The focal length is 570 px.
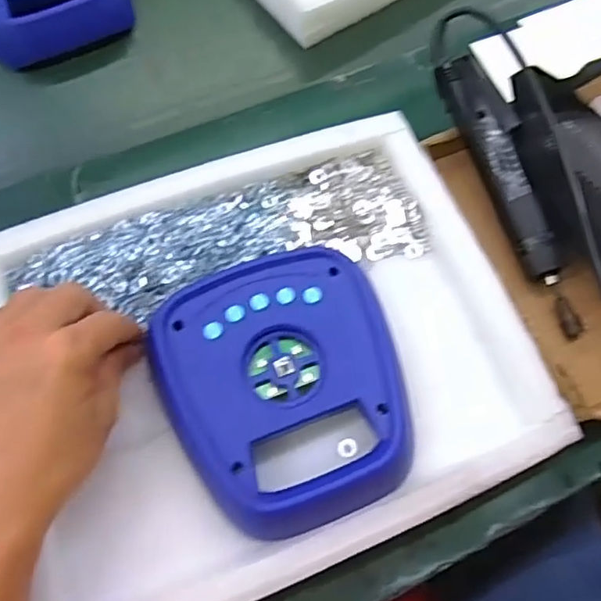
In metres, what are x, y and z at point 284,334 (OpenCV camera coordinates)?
(-0.011, 0.023, 0.388)

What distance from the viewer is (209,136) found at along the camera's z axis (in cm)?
51.4

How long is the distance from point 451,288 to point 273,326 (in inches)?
5.61

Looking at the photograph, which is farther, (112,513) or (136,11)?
(136,11)

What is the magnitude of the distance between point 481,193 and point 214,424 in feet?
0.935

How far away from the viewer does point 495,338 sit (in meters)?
0.407

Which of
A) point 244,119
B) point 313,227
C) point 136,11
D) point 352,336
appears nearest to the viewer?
point 352,336

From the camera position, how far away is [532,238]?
17.37 inches

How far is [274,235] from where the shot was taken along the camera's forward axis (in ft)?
1.456

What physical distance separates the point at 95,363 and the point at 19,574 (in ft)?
0.365

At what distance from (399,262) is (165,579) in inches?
10.73

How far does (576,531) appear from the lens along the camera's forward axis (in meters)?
0.568

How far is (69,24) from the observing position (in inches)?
20.91

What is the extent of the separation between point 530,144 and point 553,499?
276 millimetres

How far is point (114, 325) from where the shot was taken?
353 millimetres

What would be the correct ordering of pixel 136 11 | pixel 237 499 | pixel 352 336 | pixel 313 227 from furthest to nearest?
pixel 136 11 → pixel 313 227 → pixel 352 336 → pixel 237 499

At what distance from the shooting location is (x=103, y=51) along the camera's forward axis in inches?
22.01

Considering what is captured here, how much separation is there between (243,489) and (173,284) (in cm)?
15.8

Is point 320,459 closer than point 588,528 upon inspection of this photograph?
Yes

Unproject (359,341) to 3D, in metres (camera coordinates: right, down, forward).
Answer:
(0.039, 0.027, 0.382)

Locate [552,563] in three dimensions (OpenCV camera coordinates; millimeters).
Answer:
(245, 254, 559)

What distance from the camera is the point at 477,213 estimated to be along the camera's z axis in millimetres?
467

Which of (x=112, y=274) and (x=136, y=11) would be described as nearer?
(x=112, y=274)
